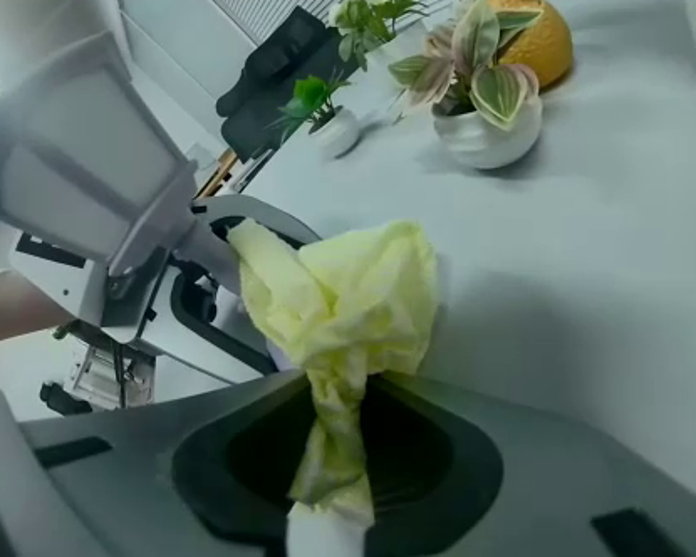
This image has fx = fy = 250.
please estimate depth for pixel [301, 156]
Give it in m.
0.396 m

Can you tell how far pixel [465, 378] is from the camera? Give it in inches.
3.7 in

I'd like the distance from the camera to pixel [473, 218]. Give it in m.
0.128 m

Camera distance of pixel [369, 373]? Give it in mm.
100 mm

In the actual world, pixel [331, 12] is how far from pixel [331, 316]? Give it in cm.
35.8 cm

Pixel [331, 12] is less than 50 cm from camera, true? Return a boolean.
true

